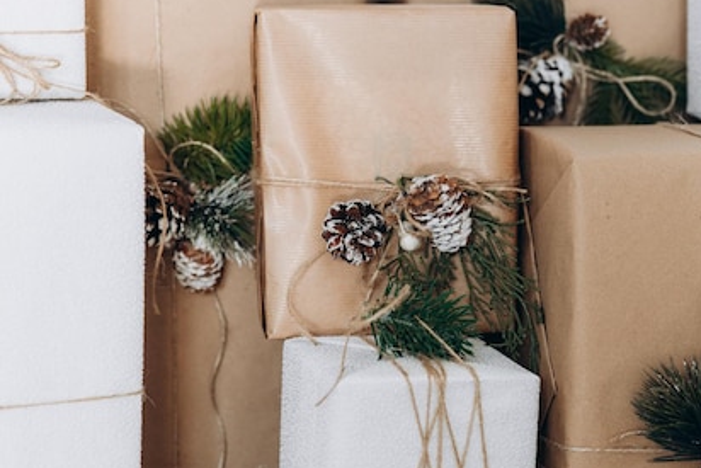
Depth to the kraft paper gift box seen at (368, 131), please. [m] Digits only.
1.39
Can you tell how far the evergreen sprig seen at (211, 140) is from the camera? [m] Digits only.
1.45
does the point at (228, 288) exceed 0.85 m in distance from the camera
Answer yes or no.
Yes.
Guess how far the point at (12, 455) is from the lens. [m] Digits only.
1.32
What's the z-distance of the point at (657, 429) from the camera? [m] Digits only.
1.36
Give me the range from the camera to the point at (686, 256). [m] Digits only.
1.36
